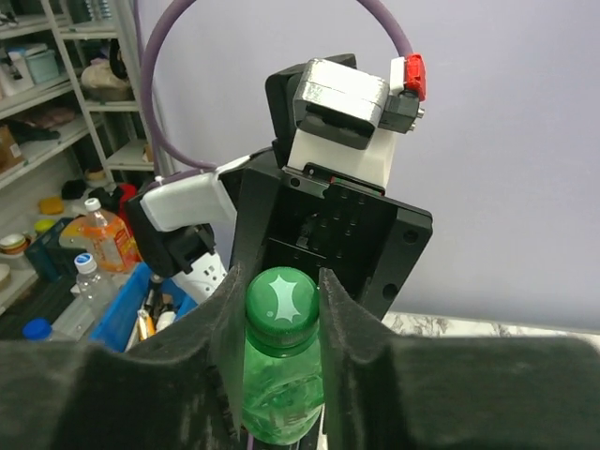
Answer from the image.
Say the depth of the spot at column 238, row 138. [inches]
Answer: I'd say 26.5 in.
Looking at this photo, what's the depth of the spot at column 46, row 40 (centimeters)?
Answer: Its depth is about 188.5 cm.
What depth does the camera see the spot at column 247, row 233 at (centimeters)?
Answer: 20.5 cm from the camera.
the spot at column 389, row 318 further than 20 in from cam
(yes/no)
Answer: Yes.
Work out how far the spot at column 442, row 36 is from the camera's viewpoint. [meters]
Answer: Approximately 0.523 m.
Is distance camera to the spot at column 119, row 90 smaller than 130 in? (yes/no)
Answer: Yes.
